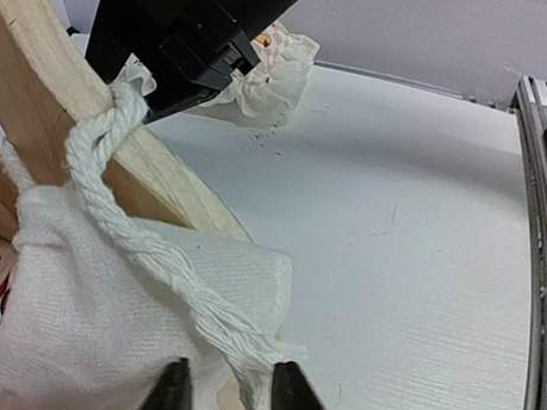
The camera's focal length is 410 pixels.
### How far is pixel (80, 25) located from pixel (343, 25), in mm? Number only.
468

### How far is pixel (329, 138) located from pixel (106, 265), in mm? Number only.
357

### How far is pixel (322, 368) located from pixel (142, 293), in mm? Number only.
222

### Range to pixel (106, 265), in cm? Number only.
9.3

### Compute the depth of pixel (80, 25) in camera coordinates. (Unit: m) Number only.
0.623

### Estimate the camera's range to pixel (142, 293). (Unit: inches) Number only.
3.7

